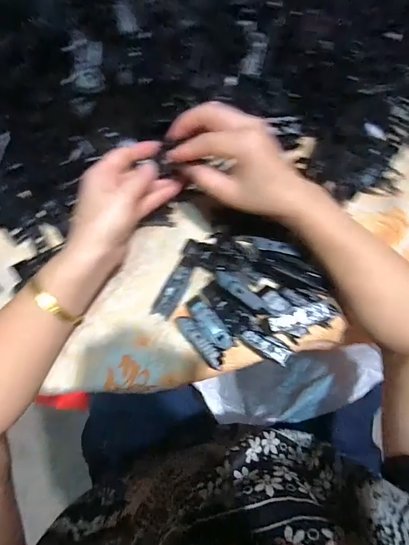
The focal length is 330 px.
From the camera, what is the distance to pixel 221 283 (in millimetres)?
324

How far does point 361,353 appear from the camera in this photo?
0.498m

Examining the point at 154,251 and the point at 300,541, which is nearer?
the point at 300,541

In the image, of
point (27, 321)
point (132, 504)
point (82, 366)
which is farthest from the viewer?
point (82, 366)

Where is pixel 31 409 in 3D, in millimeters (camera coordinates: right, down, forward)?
(-508, 406, 970)

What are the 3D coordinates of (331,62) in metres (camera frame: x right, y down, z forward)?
(0.139, -0.229, 0.363)

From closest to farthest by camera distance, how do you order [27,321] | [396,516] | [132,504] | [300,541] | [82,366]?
[396,516]
[300,541]
[132,504]
[27,321]
[82,366]

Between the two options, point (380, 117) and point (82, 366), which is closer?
point (82, 366)

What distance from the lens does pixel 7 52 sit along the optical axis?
0.318 metres

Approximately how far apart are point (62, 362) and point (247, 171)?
0.257 m

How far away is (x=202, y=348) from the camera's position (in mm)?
321

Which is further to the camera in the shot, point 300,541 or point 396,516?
point 300,541

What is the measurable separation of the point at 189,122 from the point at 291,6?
0.652 feet

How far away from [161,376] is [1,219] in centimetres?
24.0

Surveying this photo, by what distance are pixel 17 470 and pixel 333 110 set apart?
1155mm

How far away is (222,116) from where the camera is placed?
278 mm

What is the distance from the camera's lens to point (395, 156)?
1.231 feet

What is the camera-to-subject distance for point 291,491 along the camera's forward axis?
0.263 meters

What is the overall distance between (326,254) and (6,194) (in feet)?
1.095

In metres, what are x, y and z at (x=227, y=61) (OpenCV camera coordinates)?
(0.025, -0.224, 0.358)

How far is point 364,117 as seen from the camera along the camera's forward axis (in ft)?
1.208

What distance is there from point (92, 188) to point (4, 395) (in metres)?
0.196

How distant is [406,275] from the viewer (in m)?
0.300
